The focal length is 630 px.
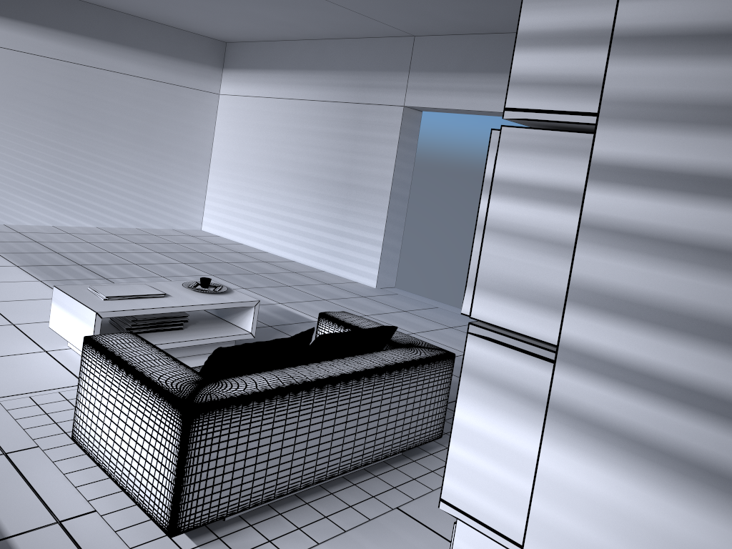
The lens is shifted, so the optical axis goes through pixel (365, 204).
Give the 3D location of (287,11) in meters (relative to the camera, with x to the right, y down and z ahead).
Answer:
(-0.89, -2.20, 7.15)

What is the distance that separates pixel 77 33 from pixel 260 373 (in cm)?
735

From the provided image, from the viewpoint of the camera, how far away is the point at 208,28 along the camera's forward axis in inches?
358

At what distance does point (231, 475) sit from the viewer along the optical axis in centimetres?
239

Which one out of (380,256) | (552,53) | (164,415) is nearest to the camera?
(552,53)

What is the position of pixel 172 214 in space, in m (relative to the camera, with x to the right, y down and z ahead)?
(-3.03, 0.15, 9.87)

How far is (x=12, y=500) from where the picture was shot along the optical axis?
95.8 inches

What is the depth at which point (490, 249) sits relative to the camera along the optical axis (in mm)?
1304

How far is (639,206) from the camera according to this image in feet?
3.04

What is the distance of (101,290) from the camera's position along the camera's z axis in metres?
4.09

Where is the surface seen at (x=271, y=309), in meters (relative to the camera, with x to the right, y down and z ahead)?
(-0.88, 0.99, 5.89)

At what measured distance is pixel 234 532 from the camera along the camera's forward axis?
7.98 feet

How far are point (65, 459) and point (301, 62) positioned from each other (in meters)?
6.82

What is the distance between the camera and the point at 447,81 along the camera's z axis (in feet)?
23.3

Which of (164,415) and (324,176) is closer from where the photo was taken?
(164,415)

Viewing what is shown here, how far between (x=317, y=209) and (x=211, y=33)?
10.8 feet

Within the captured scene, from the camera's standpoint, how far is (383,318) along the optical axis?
6213mm

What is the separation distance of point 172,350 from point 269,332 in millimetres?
1084

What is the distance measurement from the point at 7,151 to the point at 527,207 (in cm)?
840

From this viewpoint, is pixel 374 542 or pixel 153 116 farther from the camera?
pixel 153 116

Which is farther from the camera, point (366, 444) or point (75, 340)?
point (75, 340)

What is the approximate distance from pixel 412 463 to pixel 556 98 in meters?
2.53

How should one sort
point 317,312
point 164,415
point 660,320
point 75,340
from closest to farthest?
1. point 660,320
2. point 164,415
3. point 75,340
4. point 317,312
